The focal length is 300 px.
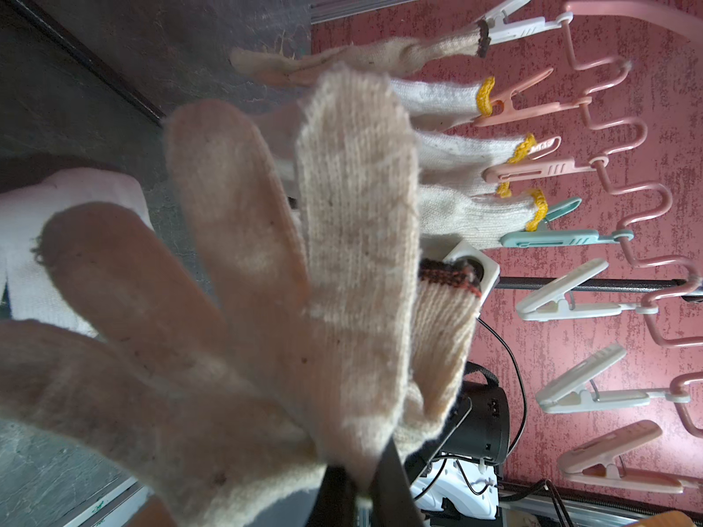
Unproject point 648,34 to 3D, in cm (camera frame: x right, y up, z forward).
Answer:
(55.1, 39.8, 52.3)

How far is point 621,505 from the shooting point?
1.879 feet

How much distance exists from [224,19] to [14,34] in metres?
0.26

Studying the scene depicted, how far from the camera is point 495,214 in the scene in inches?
8.12

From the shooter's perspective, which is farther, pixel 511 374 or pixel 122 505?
pixel 511 374

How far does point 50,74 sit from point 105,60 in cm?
5.1

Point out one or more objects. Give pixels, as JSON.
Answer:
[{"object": "clothespins", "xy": [537, 171]}]

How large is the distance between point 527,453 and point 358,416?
75.3cm

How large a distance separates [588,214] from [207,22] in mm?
707

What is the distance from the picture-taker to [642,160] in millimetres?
536

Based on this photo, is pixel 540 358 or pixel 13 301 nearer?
pixel 13 301

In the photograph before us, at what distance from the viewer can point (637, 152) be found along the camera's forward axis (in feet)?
1.76

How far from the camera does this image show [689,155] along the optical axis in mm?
514

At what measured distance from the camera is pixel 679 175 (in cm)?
52.0

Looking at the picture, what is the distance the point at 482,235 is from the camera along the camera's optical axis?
0.704 ft

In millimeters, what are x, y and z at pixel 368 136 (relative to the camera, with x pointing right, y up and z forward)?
(4, 25, 61)

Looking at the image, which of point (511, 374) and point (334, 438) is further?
point (511, 374)

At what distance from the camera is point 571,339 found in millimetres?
587
